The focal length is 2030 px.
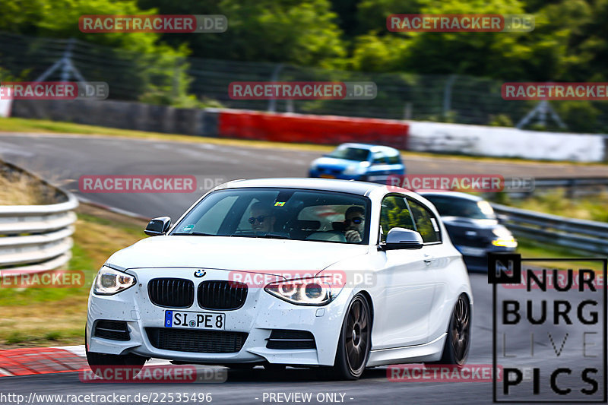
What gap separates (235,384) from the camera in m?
13.3

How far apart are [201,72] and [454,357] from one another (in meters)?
52.1

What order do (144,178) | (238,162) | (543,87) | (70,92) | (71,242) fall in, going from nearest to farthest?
(71,242)
(144,178)
(238,162)
(70,92)
(543,87)

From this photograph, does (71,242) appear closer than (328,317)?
No

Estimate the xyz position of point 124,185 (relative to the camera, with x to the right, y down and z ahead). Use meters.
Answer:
(-3.88, -0.38, 43.87)

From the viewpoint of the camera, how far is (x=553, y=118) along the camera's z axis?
242 ft

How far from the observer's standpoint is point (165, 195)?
4428 centimetres

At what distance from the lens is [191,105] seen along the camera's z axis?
69187mm

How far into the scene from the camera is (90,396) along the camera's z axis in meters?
11.7

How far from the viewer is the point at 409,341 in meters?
15.5

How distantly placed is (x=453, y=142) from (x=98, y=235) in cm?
3829

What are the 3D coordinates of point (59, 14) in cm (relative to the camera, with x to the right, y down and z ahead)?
(-940, -725, 7812)

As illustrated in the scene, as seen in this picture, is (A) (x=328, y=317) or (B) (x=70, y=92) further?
(B) (x=70, y=92)

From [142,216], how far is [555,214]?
1939 centimetres

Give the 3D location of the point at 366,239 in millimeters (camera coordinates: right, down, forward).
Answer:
(461, 274, 14945)

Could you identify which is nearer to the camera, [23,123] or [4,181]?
[4,181]

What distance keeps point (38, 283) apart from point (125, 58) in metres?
45.2

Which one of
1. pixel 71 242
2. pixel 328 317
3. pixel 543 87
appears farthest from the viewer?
pixel 543 87

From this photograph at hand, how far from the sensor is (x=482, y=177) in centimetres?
5650

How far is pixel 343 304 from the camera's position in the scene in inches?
516

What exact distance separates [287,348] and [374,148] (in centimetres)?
4077

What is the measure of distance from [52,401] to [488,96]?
201 ft

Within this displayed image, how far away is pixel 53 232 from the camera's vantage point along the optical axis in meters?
27.1
